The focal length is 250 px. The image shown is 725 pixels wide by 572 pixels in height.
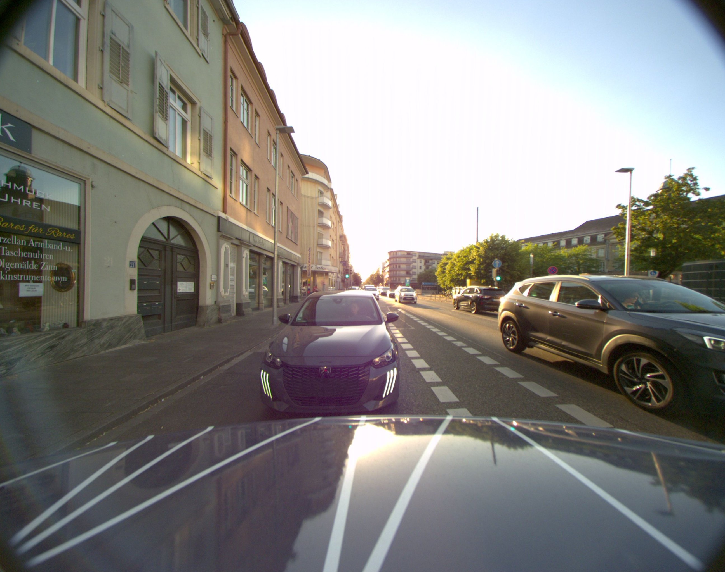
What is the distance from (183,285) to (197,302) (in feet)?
2.56

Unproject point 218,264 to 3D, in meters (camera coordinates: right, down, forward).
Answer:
(-5.16, -0.87, 9.00)

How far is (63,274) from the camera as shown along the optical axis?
4615 mm

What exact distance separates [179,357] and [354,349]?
454 centimetres

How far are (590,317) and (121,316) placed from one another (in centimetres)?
864

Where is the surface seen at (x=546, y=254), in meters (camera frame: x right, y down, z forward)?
(55.29, -10.39, 77.20)

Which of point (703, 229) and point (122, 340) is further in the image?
point (703, 229)

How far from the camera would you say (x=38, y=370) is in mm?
4027

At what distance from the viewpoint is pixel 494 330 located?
9049 mm

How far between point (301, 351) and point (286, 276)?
53.3 ft

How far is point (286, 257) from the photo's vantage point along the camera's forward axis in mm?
17140

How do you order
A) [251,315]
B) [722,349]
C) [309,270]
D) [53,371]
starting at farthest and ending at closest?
[309,270] → [251,315] → [53,371] → [722,349]

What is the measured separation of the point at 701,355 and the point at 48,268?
30.6 feet

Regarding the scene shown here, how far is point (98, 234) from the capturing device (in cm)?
502

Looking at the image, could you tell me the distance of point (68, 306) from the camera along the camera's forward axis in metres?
4.68

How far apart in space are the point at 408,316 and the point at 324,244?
29.4 metres

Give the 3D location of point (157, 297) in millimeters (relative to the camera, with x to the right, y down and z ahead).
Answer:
(-5538, 233, 6822)

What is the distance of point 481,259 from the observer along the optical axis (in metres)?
27.4

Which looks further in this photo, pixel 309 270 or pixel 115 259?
pixel 309 270

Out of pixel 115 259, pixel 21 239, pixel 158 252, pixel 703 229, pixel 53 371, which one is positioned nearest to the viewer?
pixel 21 239

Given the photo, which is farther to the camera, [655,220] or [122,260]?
[655,220]

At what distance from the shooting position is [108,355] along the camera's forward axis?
5171mm

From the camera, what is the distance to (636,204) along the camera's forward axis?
14.7 meters
